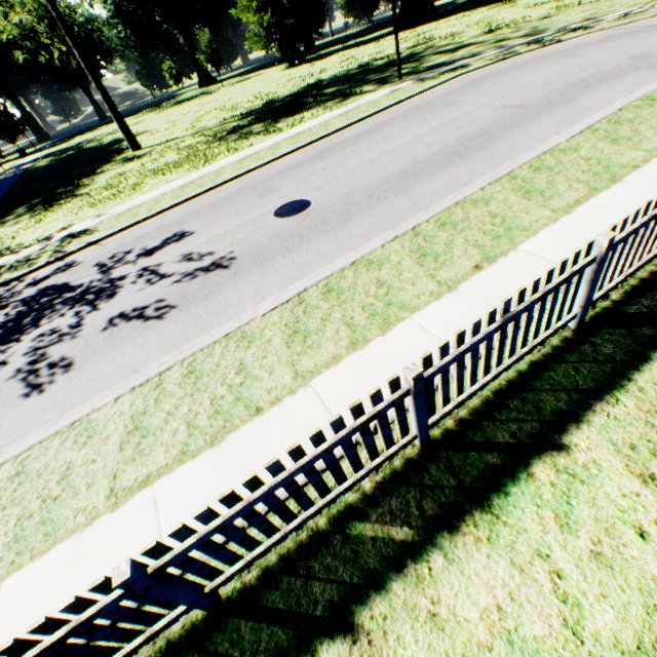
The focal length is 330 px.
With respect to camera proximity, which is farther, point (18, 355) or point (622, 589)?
point (18, 355)

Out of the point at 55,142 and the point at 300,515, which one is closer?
the point at 300,515

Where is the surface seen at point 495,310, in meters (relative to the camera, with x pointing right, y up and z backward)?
(1.53, 0.16, -3.01)

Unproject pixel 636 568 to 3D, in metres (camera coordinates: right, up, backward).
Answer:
(2.35, -1.82, -2.50)

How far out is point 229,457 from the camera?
399 cm

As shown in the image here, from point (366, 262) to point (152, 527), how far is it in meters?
5.05

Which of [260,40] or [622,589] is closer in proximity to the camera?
[622,589]

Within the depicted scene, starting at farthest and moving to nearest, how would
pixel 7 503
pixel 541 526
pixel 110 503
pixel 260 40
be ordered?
pixel 260 40
pixel 7 503
pixel 110 503
pixel 541 526

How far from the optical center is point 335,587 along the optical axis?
2893 mm

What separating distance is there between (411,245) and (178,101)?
65.6 m

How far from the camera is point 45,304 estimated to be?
894cm

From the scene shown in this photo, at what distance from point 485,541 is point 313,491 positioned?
1.63 meters

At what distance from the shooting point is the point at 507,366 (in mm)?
3709

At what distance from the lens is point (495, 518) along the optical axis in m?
2.95

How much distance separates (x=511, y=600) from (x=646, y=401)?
2369 mm

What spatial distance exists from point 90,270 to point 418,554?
11.2 m

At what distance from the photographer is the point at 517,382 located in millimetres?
3814

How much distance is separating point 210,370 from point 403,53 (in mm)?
30641

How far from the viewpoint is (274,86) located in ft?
106

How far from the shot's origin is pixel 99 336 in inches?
276

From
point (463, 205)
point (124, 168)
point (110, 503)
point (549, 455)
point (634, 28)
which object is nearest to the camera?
point (549, 455)

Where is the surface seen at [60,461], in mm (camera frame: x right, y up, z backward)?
(-3789, -1876, -4637)

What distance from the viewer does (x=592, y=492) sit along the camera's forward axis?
9.52 ft
